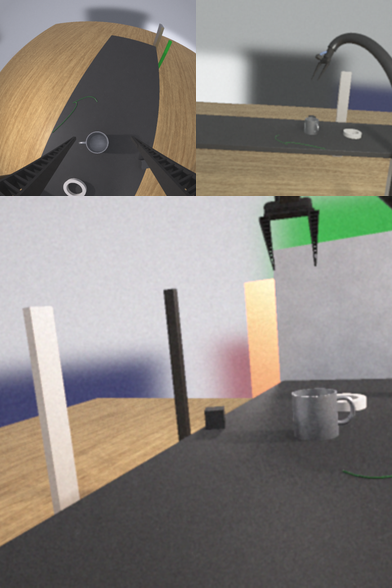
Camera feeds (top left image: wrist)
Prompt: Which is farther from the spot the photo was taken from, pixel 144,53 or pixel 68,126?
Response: Pixel 144,53

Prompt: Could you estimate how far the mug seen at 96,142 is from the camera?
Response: About 412 mm

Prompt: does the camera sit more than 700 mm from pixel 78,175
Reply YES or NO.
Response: NO

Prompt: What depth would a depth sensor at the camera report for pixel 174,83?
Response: About 1569 mm

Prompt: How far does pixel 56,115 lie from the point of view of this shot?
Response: About 1373 mm

